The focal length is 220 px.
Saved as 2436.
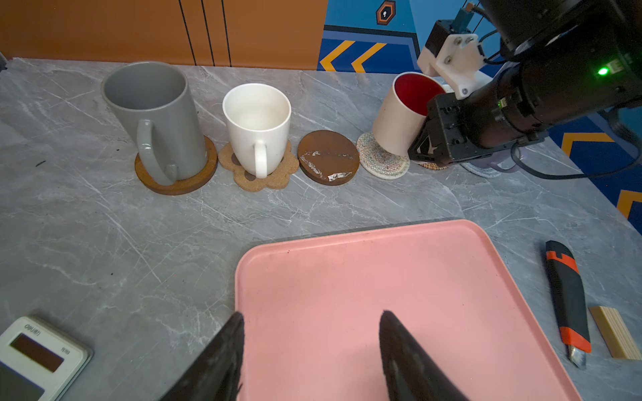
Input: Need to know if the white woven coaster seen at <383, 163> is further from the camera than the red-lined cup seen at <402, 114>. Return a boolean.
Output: True
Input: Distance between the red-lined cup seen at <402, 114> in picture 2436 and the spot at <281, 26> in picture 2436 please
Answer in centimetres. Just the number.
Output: 34.2
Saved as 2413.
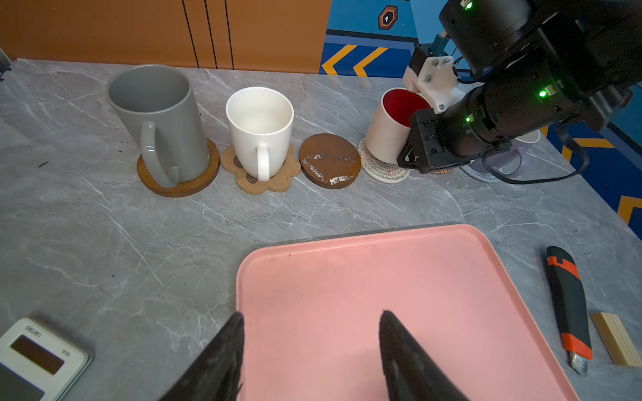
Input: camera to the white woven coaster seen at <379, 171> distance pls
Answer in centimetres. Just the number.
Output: 39.9
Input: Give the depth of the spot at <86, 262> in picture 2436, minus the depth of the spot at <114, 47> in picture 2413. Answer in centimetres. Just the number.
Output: -17.5
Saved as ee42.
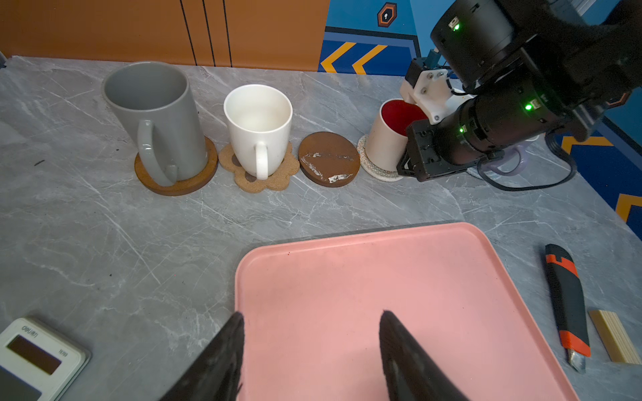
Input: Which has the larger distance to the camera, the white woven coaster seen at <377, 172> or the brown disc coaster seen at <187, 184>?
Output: white woven coaster
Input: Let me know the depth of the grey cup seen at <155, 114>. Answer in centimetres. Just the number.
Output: 22.6
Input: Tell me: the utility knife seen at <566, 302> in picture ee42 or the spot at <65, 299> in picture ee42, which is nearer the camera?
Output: spot at <65, 299> in picture ee42
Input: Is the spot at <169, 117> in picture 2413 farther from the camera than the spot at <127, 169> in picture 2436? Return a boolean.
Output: False
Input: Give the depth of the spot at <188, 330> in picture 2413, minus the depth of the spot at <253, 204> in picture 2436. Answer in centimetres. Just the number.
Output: -8.7
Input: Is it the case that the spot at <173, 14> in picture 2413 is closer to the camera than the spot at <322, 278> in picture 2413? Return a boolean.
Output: False
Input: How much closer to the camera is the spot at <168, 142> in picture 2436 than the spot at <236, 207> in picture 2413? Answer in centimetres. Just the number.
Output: 6.6
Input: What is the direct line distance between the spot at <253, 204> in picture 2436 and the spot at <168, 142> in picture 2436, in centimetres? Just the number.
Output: 12.8
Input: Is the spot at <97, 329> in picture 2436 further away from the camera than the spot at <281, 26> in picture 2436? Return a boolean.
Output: False
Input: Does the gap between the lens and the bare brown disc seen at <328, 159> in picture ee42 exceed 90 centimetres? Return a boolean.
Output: False
